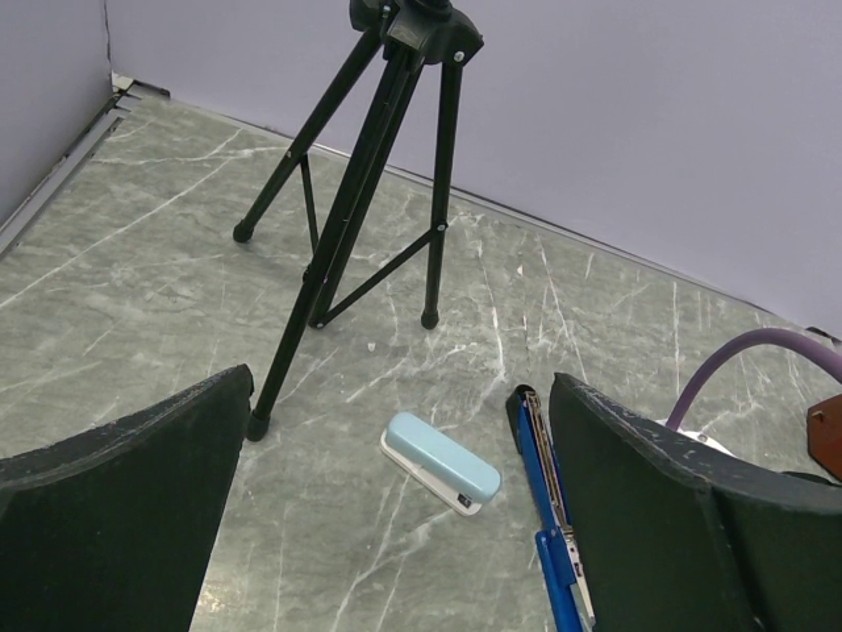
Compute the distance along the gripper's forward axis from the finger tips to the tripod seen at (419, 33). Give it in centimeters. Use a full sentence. For the fingertips to be even with the tripod seen at (419, 33), the arm must advance 20 cm.
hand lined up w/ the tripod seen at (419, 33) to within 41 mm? Yes
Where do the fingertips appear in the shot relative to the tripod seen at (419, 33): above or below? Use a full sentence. The fingertips appear below the tripod seen at (419, 33) in the shot.
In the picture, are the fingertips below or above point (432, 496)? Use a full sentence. In the picture, the fingertips are above point (432, 496).
